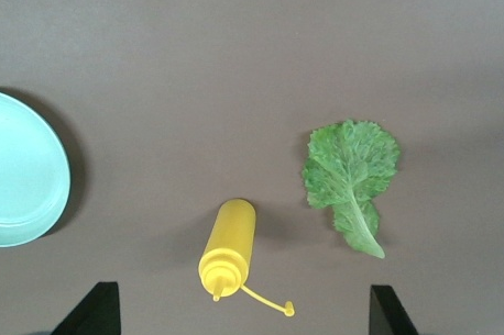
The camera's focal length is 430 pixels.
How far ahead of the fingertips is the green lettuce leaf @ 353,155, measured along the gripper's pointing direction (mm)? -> 338 millimetres
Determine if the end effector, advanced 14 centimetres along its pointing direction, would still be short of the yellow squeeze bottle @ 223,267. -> yes
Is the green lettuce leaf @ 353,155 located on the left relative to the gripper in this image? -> no
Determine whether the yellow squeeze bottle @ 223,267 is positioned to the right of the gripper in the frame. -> no
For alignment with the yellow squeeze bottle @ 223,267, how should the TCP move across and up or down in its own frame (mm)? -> left 35 millimetres; down 84 millimetres
